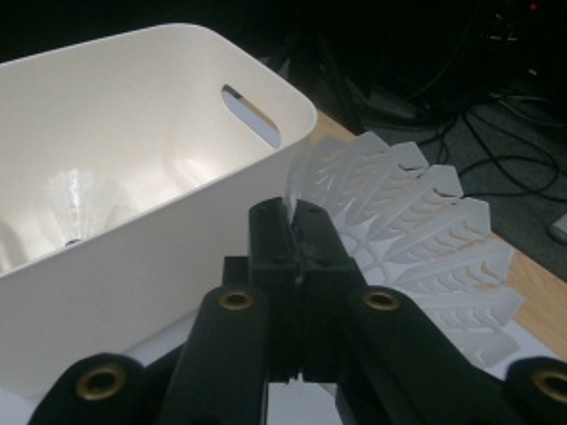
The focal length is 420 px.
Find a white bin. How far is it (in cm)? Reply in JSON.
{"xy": [110, 106], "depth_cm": 36.7}
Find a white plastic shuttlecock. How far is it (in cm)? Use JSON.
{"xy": [83, 194], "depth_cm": 34.7}
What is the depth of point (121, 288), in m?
0.241
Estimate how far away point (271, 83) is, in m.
0.308
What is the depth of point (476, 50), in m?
1.356
